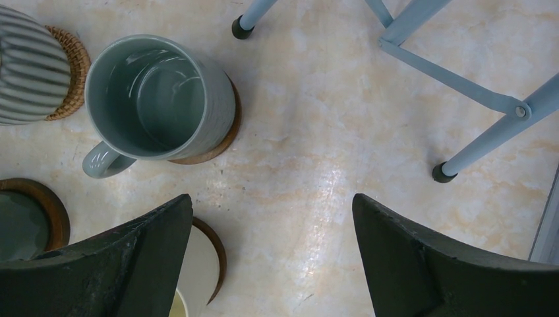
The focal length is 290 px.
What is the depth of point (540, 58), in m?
0.289
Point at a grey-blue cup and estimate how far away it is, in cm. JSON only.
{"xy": [159, 97], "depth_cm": 28.3}
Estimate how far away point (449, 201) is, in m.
0.301
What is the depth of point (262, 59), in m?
0.295
